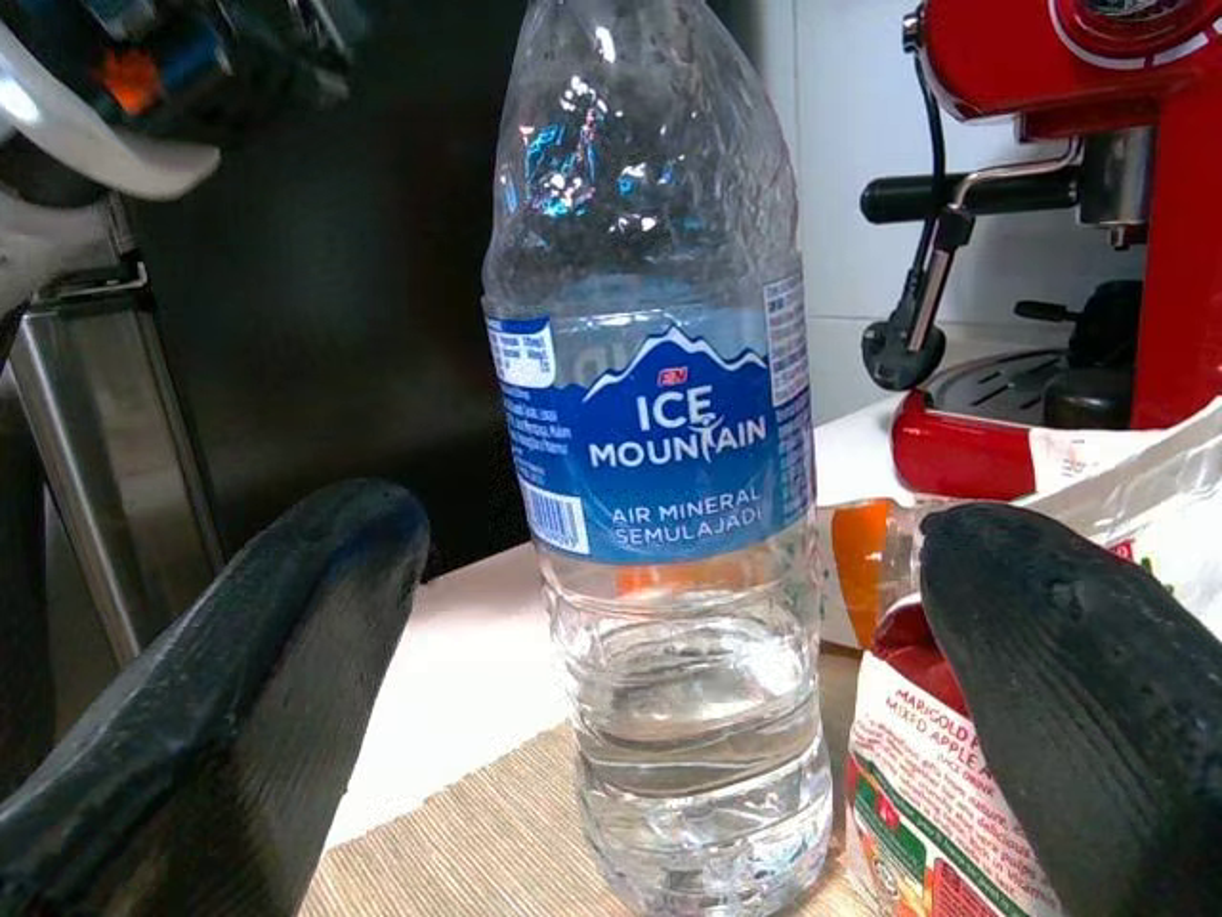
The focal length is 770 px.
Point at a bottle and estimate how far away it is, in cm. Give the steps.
Pixel: (667, 478)
Endpoints: (516, 467), (811, 447)
Size in pixels = √((811 - 516)² + (467 - 447)²) = 296 px
Actual size ≈ 5.6 cm
Depth = focal length · actual size / size in pixels = 770 · 5.6 / 296 = 14.6 cm
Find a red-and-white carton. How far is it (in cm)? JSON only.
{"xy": [953, 801], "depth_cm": 13.6}
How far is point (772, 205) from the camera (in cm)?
13.4
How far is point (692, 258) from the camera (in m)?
0.125
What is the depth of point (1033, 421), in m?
0.377
